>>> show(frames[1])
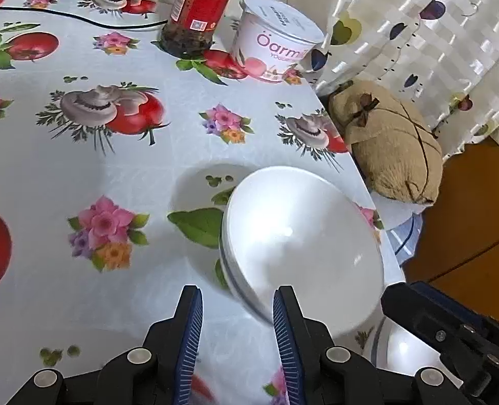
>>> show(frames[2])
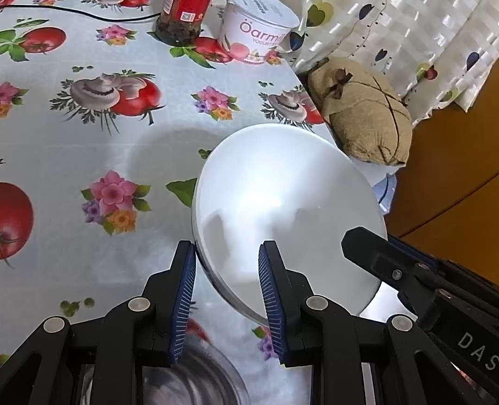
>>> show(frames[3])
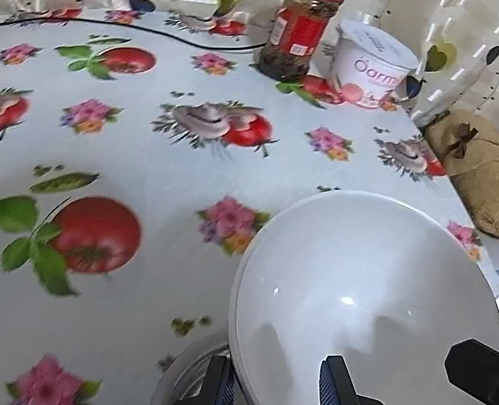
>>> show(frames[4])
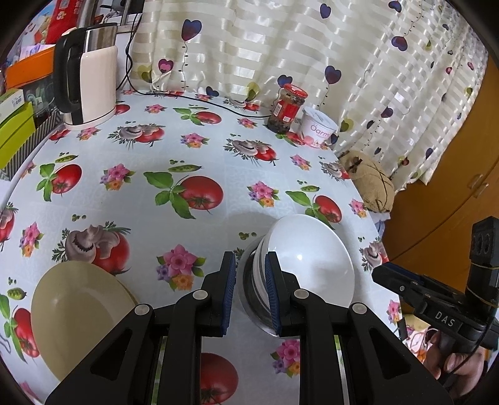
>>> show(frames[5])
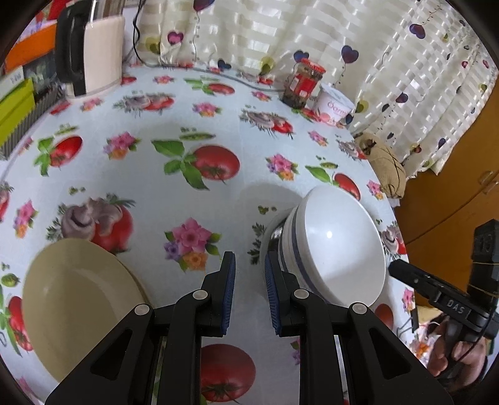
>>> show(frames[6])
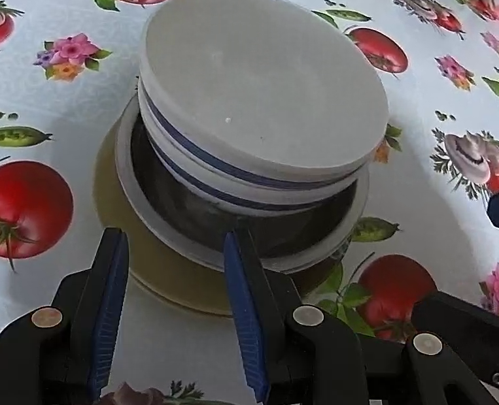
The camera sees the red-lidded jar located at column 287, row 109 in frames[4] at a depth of 17 in.
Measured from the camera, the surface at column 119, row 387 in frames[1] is 2 in away.
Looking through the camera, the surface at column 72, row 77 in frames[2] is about 10 in away.
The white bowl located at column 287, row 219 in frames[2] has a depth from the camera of 7 in.
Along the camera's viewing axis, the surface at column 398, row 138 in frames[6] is 12 in out.
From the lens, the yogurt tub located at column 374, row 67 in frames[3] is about 17 in away.
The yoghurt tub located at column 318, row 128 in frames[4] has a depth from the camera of 18 in.
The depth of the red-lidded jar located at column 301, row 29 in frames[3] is 16 in.
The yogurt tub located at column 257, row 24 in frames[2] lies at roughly 13 in from the camera.
